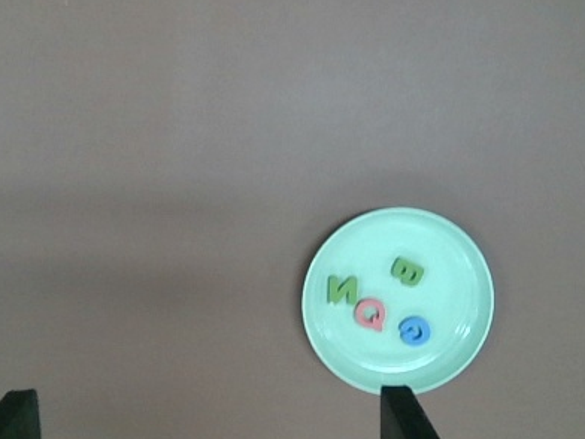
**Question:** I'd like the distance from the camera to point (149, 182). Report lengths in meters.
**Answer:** Approx. 0.606 m

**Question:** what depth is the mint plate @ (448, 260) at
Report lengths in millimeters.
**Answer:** Approx. 630 mm

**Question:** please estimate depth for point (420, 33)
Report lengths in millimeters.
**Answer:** Approx. 599 mm

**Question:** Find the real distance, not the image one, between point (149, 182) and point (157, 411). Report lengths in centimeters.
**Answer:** Approx. 25.4 cm

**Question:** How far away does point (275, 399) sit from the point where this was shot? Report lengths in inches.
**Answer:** Approx. 25.4 in

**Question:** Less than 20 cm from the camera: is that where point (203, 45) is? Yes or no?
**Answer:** No

